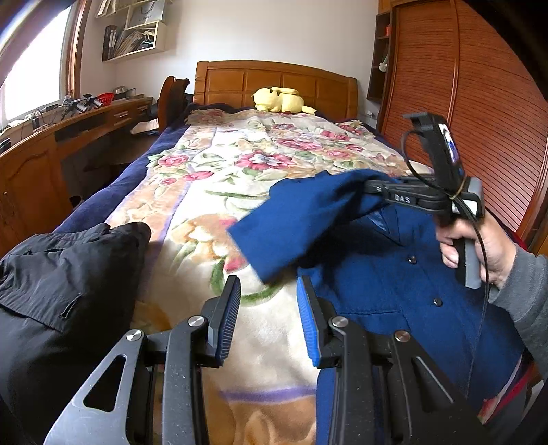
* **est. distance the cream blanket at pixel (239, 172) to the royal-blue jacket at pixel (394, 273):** 47.0cm
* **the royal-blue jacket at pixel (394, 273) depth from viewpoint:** 29.5cm
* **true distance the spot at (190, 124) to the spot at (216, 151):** 55.7cm
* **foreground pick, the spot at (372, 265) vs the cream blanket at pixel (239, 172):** the spot at (372, 265)
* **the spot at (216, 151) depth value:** 74.1cm
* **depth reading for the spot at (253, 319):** 23.8cm
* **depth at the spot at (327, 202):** 27.0cm
